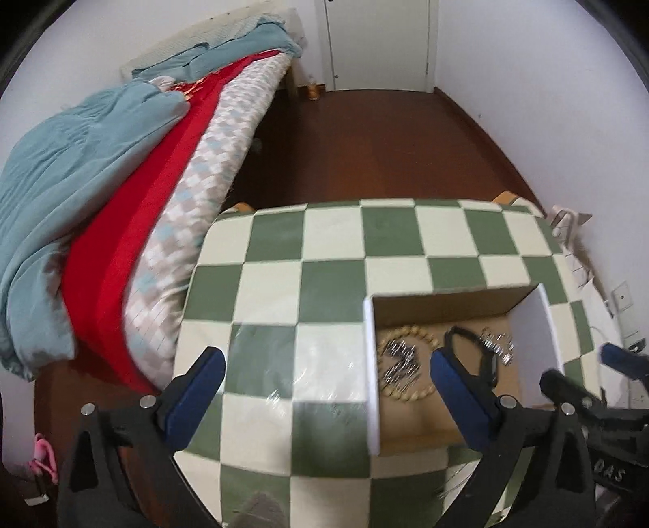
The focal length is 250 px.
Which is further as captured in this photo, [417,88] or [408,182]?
[417,88]

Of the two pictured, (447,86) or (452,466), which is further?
(447,86)

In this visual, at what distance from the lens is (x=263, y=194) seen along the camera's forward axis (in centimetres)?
103.2

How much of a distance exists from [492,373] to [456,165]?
1.201 meters

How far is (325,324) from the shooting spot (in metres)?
0.256

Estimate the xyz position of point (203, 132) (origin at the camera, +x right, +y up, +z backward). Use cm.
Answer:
(-30.2, 35.3, -48.6)

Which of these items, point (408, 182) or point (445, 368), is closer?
point (445, 368)

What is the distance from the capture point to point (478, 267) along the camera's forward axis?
27.0 centimetres

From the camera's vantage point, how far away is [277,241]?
1.037 ft

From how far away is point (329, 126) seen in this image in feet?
4.318

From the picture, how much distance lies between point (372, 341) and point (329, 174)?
1020 millimetres

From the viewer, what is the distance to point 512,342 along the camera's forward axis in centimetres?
21.5

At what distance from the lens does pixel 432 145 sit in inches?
45.27

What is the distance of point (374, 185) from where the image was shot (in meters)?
1.000

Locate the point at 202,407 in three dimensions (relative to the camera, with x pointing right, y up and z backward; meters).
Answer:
(-0.049, -0.052, -0.080)

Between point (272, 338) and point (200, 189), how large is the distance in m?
0.326

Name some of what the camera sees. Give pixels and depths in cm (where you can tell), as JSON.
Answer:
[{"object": "black watch", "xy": [467, 339], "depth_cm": 22.8}, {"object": "wooden bead bracelet", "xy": [410, 331]}, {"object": "silver chain", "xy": [399, 361]}, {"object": "bed", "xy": [162, 183], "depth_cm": 36.8}, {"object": "open cardboard box", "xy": [369, 366], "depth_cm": 16.4}, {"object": "green-and-white checked table", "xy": [284, 252], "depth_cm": 30.7}]

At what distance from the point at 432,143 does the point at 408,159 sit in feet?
0.885
